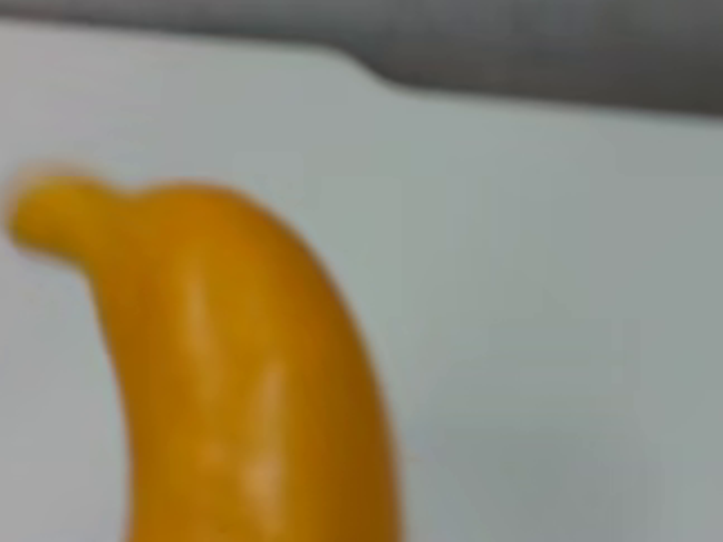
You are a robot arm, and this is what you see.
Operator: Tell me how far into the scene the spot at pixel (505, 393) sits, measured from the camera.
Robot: 41.9cm.
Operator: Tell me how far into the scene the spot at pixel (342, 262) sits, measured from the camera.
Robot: 48.8cm.
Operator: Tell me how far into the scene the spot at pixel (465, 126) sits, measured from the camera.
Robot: 54.3cm.
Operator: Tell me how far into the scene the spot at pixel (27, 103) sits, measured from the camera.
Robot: 63.1cm.
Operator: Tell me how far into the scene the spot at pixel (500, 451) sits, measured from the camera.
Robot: 40.0cm.
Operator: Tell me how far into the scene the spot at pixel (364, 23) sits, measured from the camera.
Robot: 60.3cm.
